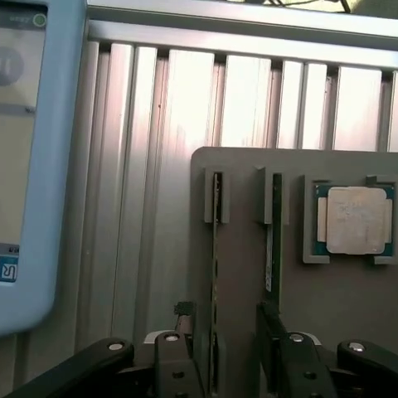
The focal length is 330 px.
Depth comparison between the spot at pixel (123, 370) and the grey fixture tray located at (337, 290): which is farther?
My answer is the grey fixture tray located at (337, 290).
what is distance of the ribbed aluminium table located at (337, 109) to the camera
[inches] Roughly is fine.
I'd estimate 9 inches.
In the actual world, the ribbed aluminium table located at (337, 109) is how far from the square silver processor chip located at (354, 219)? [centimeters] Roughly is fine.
I'd say 8 centimeters.
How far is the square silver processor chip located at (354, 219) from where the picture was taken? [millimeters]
It's roughly 206 millimeters from the lens.
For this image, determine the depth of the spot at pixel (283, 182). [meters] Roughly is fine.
About 0.20 meters.
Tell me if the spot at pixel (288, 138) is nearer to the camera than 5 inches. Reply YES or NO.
NO.
